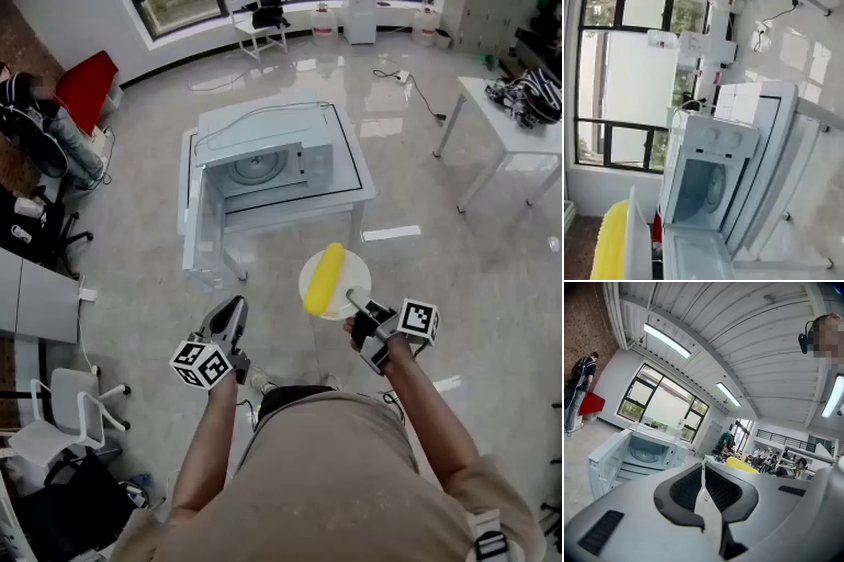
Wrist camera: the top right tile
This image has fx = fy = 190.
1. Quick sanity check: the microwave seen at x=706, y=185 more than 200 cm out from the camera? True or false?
false
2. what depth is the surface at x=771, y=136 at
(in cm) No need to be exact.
60 cm
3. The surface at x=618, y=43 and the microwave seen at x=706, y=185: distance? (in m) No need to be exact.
3.27 m
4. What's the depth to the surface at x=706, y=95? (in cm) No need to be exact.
317 cm
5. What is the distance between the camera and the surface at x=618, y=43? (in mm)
3073 mm
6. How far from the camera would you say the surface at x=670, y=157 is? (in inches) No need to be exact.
29 in
